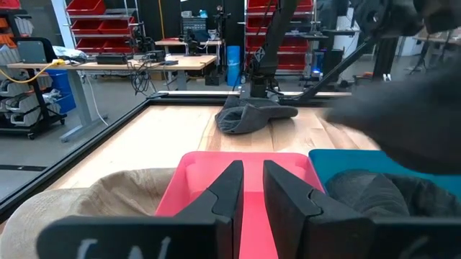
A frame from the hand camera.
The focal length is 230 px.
Prompt: Which direction, left or right, aligns the end effector with the red tray seen at (202,165)? Return JSON.
Response: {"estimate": "left"}

Prompt: What left-right and up-down translation of the end effector aligns it with the hat seen at (125,193), leaving depth alone in m? Return JSON. Use signs: + is right and down.
Response: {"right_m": -0.162, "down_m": 0.139}

